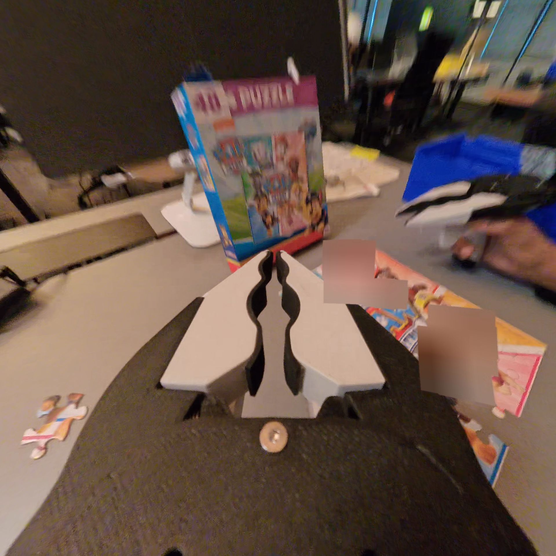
**Report the depth value at the point at (165, 327). Answer in mm. Reply in plain English.**
It's roughly 82 mm from the lens.

**How far away does the point at (106, 7) sit from the point where this was shot (mm)? Reply in plain English.**
225 mm.

**How long would a straight line from the point at (165, 327) to the point at (106, 7) be (mm)? Reply in plain English.**
It's about 337 mm.

